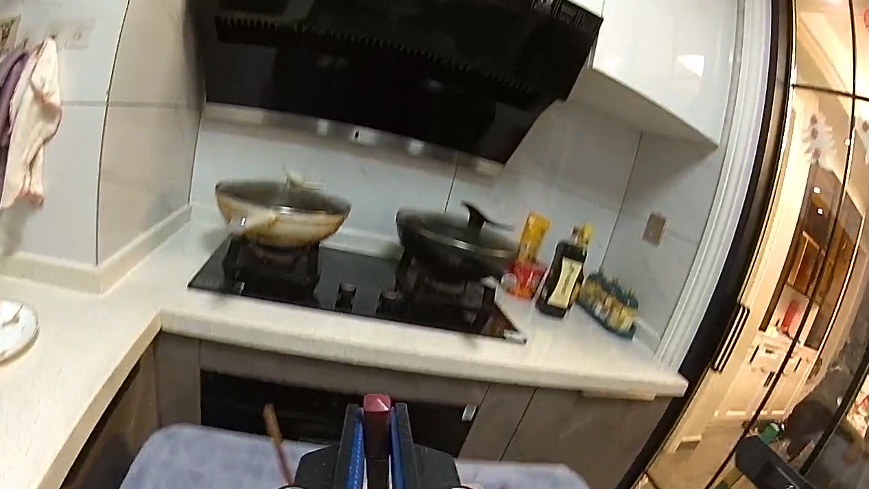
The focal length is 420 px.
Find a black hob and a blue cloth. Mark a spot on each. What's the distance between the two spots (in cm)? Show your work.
Black hob: at (315, 277), depth ≈ 99.0 cm
Blue cloth: at (190, 475), depth ≈ 47.5 cm
Offset in the image plane ≈ 30.2 cm
Depth offset = 99.0 − 47.5 = 51.5 cm
Total distance = √(offset in the image plane² + depth offset²) = √(30.2² + 51.5²) = 59.7 cm
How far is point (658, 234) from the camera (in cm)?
112.5
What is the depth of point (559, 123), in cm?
119.5
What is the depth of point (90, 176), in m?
0.59
